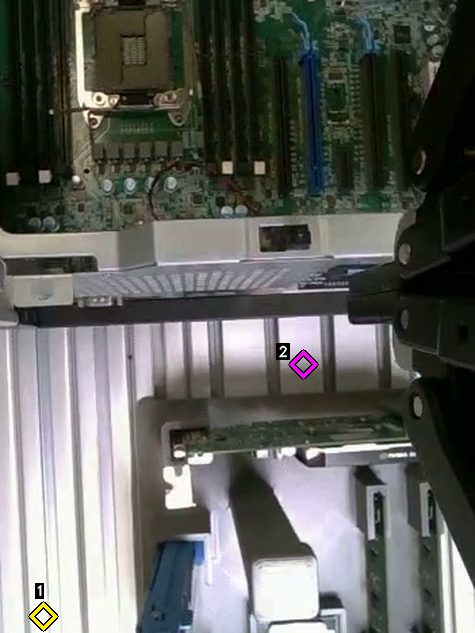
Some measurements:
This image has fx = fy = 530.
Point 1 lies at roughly 355 millimeters from the camera.
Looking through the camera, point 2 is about 376 millimeters away.
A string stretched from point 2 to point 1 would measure 253 millimeters.
